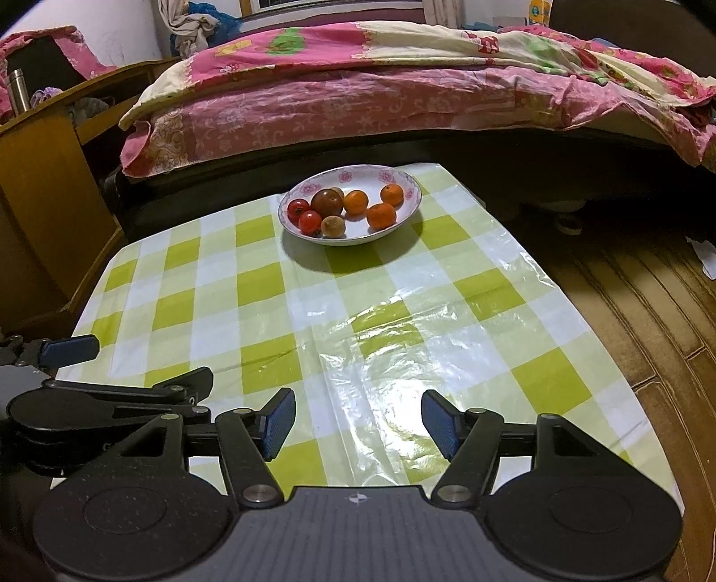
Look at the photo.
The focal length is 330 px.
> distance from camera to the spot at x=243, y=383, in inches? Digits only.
11.3
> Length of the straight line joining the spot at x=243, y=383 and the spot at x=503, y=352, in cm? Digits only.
23.5
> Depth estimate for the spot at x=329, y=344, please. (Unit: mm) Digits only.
306
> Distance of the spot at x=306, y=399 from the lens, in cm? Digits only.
27.1
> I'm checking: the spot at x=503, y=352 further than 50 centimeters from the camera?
No.
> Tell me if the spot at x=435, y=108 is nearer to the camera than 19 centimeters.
No.
